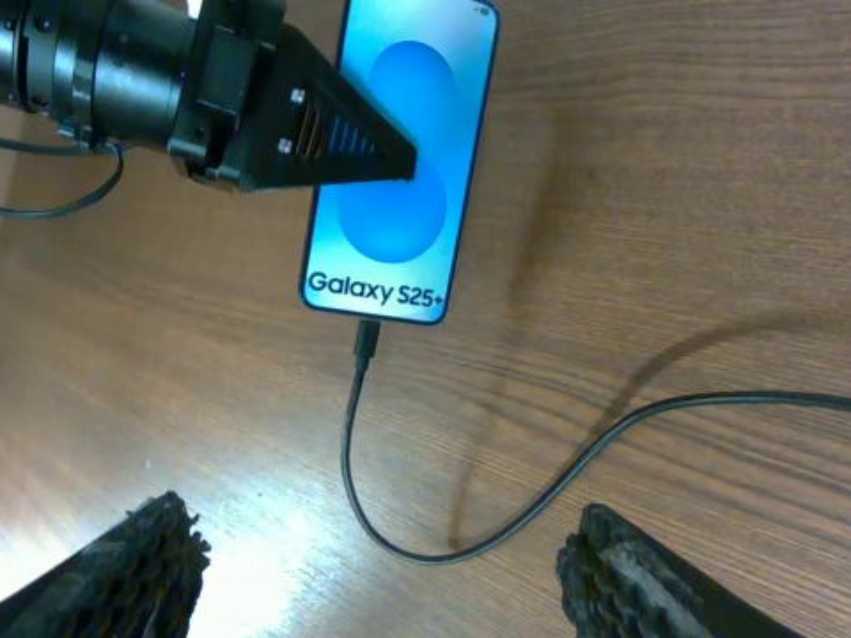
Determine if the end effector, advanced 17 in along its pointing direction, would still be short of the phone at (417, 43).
no
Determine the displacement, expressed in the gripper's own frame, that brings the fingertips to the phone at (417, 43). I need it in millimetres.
right 12; up 76; forward 217
